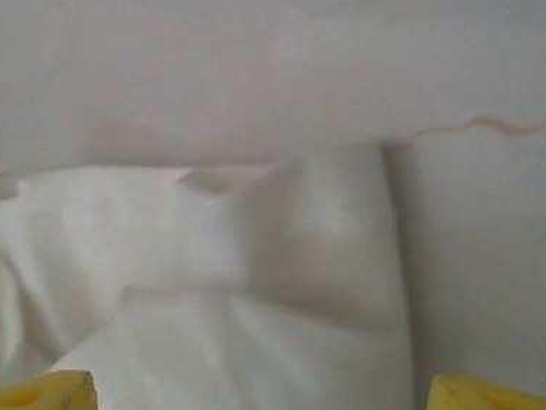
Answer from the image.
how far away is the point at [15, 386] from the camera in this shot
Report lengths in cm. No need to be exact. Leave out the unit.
8

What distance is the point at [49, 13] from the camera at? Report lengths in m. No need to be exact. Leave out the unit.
0.20

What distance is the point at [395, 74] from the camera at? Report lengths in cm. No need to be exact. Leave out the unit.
13

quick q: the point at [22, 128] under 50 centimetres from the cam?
yep

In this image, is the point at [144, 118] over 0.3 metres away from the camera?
nope

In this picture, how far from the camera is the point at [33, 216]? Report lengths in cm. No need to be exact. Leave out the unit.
22

